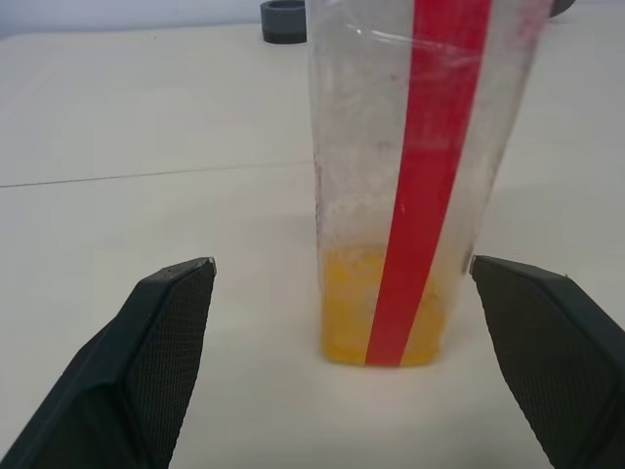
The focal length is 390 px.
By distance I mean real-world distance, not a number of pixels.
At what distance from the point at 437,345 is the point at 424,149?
0.075m

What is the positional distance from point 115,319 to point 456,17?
83 millimetres

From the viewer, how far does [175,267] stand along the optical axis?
3.57 inches

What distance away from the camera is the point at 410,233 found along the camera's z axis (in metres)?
0.098

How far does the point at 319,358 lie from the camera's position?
0.456 ft

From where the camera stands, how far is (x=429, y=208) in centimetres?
9.4

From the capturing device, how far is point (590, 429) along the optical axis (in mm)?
62

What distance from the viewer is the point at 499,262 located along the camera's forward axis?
90 mm

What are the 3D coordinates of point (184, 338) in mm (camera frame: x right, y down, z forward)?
(-26, 20, 77)

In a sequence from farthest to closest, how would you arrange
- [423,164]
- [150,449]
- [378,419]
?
[378,419]
[423,164]
[150,449]

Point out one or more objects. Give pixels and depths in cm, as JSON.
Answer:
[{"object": "little orange drink", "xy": [348, 317], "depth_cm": 12.4}, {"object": "red label strip", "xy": [429, 148], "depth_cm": 8.5}]

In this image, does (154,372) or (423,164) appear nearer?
(154,372)

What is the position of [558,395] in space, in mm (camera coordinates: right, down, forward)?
(44, 28, 68)

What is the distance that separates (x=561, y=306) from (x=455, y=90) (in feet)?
0.153

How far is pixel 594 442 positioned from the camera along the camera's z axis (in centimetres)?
6.1

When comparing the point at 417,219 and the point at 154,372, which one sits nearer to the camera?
the point at 154,372

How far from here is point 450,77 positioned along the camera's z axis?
0.077 metres
